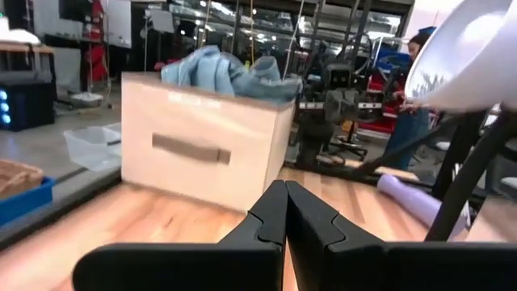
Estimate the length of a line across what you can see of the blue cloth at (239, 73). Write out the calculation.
Real span ≈ 25.2 cm
Endpoints: (178, 62), (300, 84)
Apparent span = √((300 - 178)² + (84 - 62)²) = 124 px
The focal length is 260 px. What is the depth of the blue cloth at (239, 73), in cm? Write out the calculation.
Distance = focal length × real span / apparent span = 260 × 25.2 / 124 = 52.8 cm
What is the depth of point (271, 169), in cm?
47.8
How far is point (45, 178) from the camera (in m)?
1.613
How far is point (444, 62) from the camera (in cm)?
29.2
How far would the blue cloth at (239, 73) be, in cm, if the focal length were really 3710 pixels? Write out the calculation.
Distance = focal length × real span / apparent span = 3710 × 25.2 / 124 = 754.0 cm
